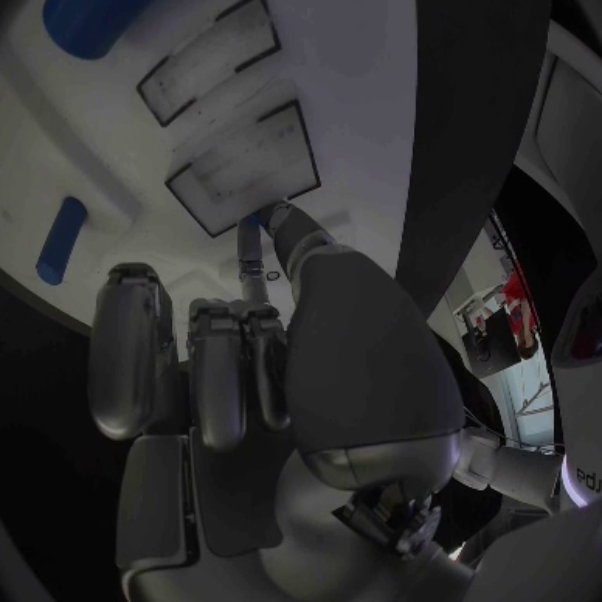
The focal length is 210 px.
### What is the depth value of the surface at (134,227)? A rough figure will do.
I'd estimate 0.11 metres.

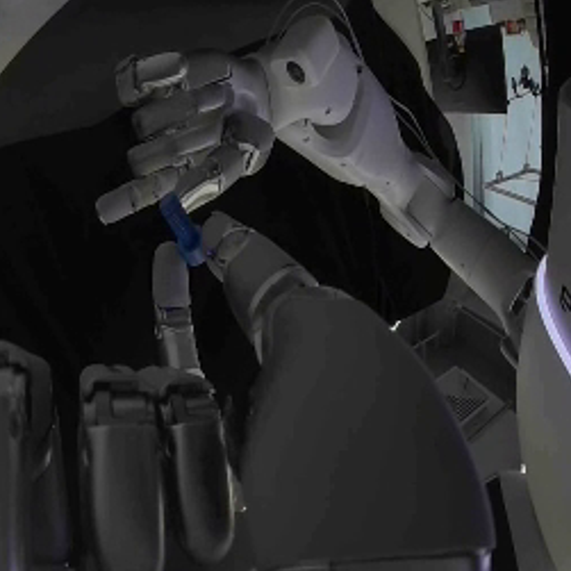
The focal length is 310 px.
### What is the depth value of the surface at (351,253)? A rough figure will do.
I'd estimate 1.41 metres.

